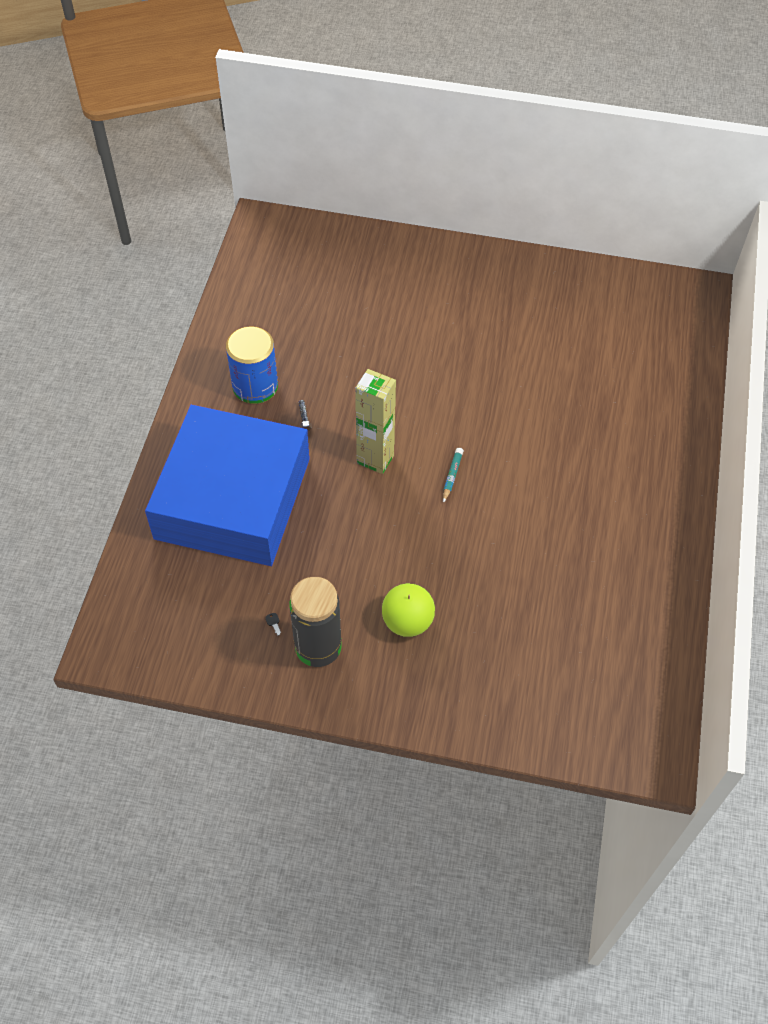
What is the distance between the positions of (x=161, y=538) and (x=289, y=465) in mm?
220

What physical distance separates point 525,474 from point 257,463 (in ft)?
1.37

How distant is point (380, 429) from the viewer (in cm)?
175.3

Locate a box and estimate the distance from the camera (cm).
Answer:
(229, 485), 174.0 cm

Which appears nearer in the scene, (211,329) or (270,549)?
(270,549)

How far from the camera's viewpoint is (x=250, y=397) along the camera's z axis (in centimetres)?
190.1

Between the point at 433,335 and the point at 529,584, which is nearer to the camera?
the point at 529,584

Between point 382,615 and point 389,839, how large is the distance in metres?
0.95

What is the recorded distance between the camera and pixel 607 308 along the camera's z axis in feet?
6.68

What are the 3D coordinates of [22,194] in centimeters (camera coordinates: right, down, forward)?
(-105.2, -92.4, 347.0)

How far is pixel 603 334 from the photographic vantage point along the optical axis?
6.575 feet

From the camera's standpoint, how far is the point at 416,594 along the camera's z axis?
1.66m

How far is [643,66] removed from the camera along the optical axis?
379.9 centimetres

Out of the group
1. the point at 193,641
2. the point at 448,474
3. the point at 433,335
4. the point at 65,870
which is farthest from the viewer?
the point at 65,870

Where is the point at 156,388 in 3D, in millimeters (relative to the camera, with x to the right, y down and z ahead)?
(-591, -321, 3095)

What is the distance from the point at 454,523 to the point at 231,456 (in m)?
0.35

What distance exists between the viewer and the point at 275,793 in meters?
2.52

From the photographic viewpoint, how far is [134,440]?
3007 mm
